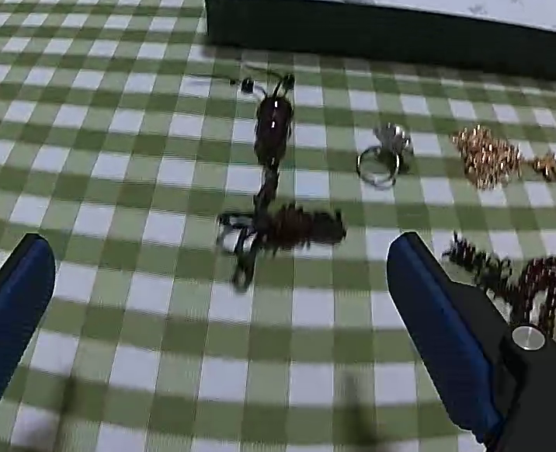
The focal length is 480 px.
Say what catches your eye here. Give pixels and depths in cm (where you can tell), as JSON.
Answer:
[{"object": "dark green tray", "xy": [423, 41], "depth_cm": 24.7}, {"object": "dark pendant cord", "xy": [272, 157]}, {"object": "ring", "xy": [386, 148]}]

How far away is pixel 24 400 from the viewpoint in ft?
0.447

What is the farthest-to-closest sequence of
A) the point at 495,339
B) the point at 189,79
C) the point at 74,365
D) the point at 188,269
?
1. the point at 189,79
2. the point at 188,269
3. the point at 74,365
4. the point at 495,339

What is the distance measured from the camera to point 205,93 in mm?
229

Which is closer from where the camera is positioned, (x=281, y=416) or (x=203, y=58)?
(x=281, y=416)

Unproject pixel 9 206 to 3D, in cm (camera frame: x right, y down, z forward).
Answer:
(-11.1, -0.4, 17.8)

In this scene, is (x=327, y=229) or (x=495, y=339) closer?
(x=495, y=339)

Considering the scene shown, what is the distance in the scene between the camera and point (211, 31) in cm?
24.2

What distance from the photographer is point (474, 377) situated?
0.257ft

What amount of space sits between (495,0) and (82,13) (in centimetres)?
31.2

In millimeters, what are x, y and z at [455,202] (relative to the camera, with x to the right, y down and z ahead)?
(80, -8, 205)

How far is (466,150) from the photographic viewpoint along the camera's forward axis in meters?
0.221

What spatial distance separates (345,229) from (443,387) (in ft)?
0.349

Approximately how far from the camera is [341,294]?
0.176 m

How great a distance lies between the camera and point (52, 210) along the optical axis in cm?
18.0

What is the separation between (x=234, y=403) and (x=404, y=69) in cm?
20.1

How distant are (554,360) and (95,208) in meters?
0.167

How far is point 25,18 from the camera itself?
0.833 ft
